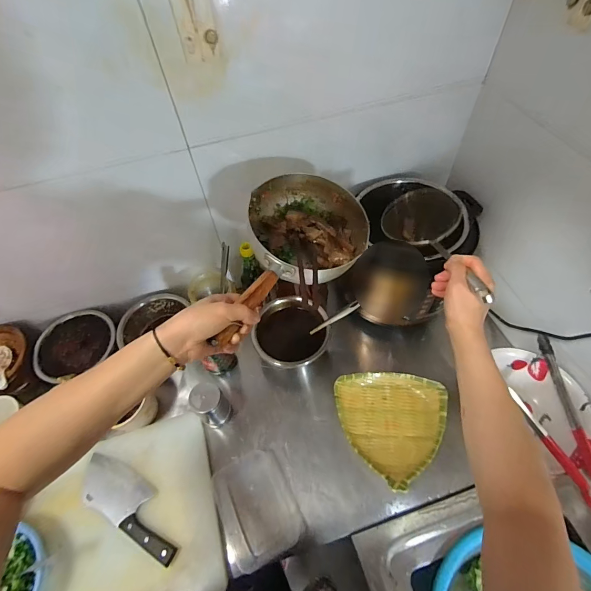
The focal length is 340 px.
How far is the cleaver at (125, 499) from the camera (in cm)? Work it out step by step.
Edges: (84, 472), (178, 548)
True span ≈ 21.7 cm
Apparent span = √((178 - 84)² + (548 - 472)²) = 121 px
Distance from the camera = focal length · true span / apparent span = 340 · 21.7 / 121 = 61.0 cm
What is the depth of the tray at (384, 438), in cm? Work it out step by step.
Edges: (393, 372), (393, 490)
True span ≈ 24.4 cm
Apparent span = 490 - 372 = 118 px
Distance from the camera = focal length · true span / apparent span = 340 · 24.4 / 118 = 70.3 cm
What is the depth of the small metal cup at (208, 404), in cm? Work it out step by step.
Edges: (195, 385), (224, 423)
True span ≈ 9.8 cm
Apparent span = √((224 - 195)² + (423 - 385)²) = 48 px
Distance from the camera = focal length · true span / apparent span = 340 · 9.8 / 48 = 69.4 cm
